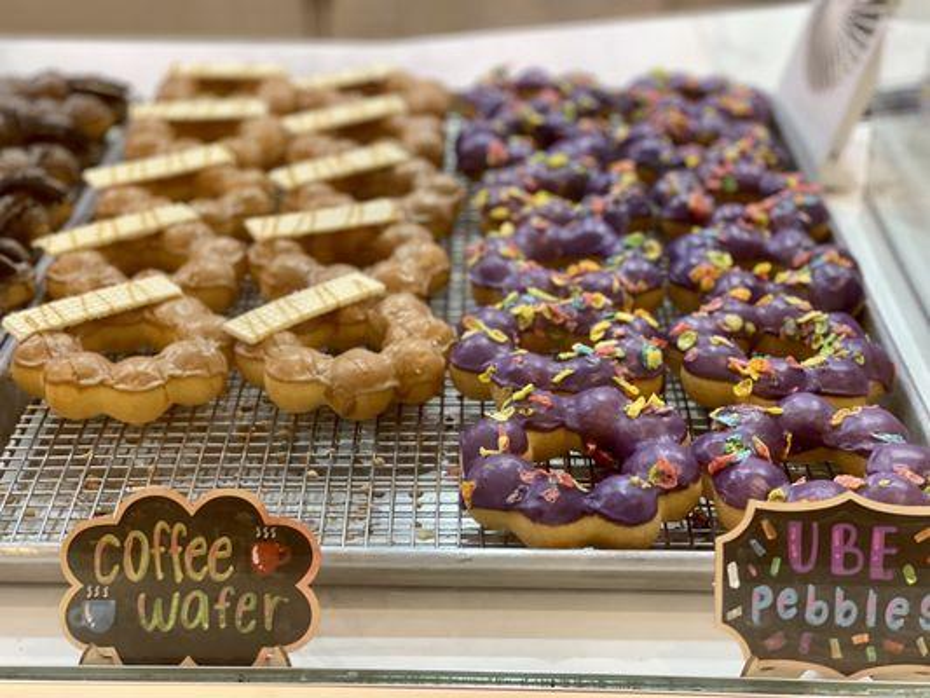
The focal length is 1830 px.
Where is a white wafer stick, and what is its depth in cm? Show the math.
Pixel: (116, 229)
Opposite edges: (37, 246), (196, 212)
Size in the image = sqrt((196 - 37)^2 + (246 - 212)^2) = 163 px
Real size: about 7.4 cm
Depth = focal length * real size / size in the image = 1830 * 7.4 / 163 = 83.1 cm
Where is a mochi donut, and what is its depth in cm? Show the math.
Pixel: (553, 494)
Opposite edges: (463, 468), (698, 470)
Size in the image = sqrt((698 - 463)^2 + (470 - 468)^2) = 235 px
Real size: about 8.5 cm
Depth = focal length * real size / size in the image = 1830 * 8.5 / 235 = 66.2 cm
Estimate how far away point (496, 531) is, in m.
0.671
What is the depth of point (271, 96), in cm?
100.5
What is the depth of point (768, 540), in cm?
58.0
